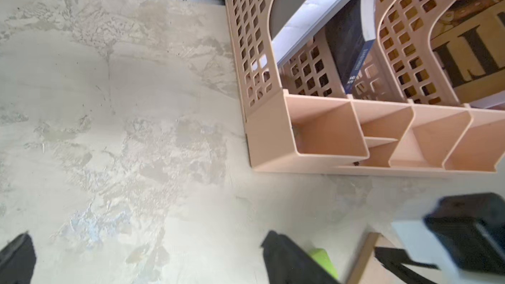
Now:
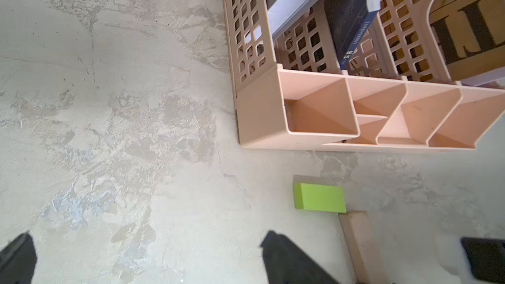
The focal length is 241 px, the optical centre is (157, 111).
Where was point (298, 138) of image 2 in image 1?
[308, 160]
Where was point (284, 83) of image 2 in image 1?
[291, 107]
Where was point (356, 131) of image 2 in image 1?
[365, 153]
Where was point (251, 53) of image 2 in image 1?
[258, 79]
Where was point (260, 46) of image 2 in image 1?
[266, 73]
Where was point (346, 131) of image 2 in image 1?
[356, 153]
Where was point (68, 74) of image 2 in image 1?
[87, 101]
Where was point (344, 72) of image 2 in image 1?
[349, 96]
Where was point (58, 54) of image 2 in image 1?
[78, 83]
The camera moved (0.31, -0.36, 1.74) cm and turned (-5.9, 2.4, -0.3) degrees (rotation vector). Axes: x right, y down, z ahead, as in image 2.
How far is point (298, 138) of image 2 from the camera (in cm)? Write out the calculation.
Match in image 1: (308, 160)
Lens distortion: small
With the camera's turn undone = (308, 160) rotated by (5.9, -2.4, 0.3) degrees = (292, 134)
Shift in x = 292 − 298 = -6 px, too small to triangulate
Depth ≈ 25.2 cm
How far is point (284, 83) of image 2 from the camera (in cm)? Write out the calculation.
Match in image 1: (291, 107)
Lens distortion: small
With the camera's turn undone = (291, 107) rotated by (5.9, -2.4, 0.3) degrees = (279, 83)
Shift in x = 279 − 284 = -5 px, too small to triangulate
Depth ≈ 27.8 cm
